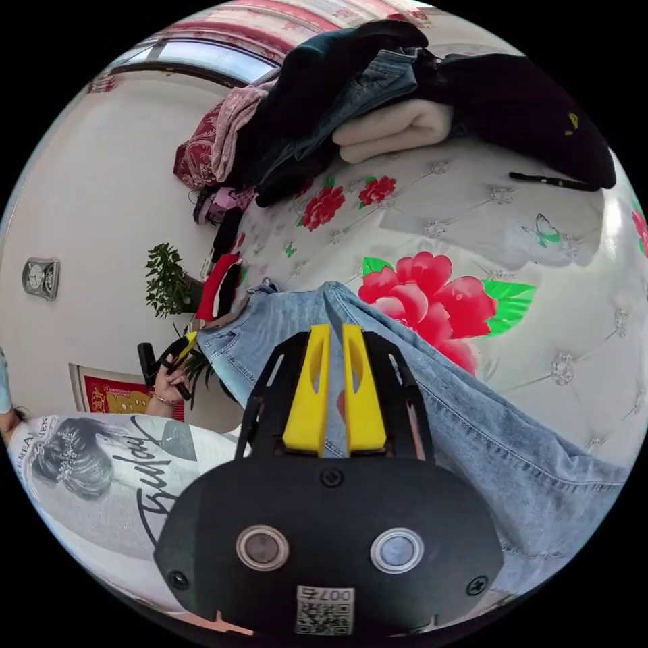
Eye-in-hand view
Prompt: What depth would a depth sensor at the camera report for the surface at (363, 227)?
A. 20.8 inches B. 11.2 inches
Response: B

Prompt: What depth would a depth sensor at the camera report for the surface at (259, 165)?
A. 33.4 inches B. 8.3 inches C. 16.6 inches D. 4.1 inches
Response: C

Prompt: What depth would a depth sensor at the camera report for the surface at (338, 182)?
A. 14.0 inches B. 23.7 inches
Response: A

